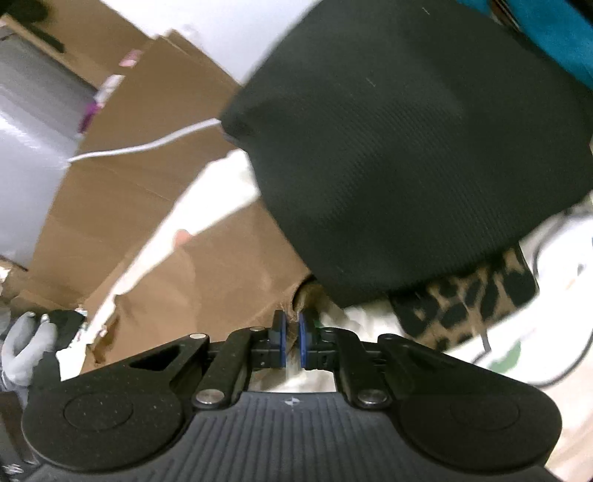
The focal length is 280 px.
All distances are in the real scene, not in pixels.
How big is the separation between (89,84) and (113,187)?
44.7 centimetres

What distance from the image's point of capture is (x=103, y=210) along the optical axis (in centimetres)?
43.8

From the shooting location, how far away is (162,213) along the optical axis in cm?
47.7

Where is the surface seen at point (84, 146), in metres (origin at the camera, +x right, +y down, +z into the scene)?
(-0.316, -0.160, 0.308)

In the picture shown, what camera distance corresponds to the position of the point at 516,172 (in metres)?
0.105

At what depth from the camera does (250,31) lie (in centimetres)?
26.6

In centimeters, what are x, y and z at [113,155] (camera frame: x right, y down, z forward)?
(-27.7, -14.9, 34.5)

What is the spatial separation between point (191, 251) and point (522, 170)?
0.340 m

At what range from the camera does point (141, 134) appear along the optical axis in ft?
1.073

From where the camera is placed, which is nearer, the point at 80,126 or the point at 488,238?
the point at 488,238

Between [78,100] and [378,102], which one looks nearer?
[378,102]

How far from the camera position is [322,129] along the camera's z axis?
0.471ft

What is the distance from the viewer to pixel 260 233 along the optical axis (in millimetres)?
273

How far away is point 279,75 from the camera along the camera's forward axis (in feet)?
0.573

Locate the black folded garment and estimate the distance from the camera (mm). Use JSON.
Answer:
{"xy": [407, 148], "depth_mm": 122}

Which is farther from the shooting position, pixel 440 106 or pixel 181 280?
pixel 181 280

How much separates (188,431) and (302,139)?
0.149 metres

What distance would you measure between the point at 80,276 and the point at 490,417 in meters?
0.814
